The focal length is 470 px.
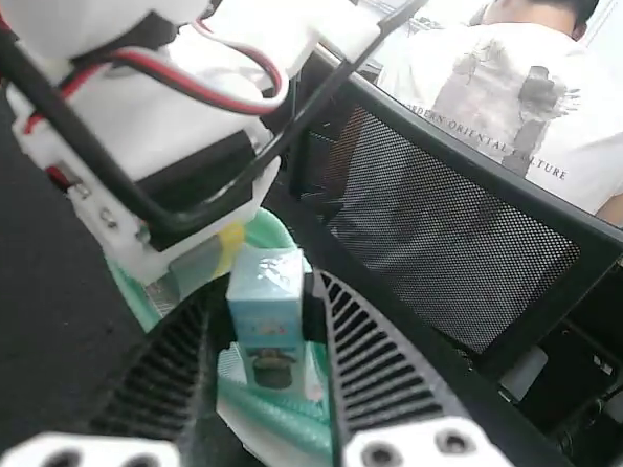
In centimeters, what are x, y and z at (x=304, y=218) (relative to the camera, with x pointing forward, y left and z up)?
(58.2, 0.9, 1.9)

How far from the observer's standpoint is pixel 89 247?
0.37m

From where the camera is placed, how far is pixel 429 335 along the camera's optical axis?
473 millimetres

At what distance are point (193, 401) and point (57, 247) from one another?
0.32 m

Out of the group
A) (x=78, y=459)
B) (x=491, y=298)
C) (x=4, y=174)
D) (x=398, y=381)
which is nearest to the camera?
(x=78, y=459)

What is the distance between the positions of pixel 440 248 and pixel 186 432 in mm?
570

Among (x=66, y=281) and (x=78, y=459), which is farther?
(x=66, y=281)

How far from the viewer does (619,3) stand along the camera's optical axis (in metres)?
1.64

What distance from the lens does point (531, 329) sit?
0.56 meters

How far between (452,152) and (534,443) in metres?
0.30

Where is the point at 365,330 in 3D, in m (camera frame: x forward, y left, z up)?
(0.105, -0.012, -0.021)

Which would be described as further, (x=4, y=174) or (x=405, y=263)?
(x=405, y=263)

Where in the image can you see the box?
(262,287)

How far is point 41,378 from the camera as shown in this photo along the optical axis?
0.890ft

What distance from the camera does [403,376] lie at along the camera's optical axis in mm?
92

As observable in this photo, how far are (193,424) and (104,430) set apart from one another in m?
0.01

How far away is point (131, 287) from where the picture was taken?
0.563 ft

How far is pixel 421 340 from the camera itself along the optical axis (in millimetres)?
460
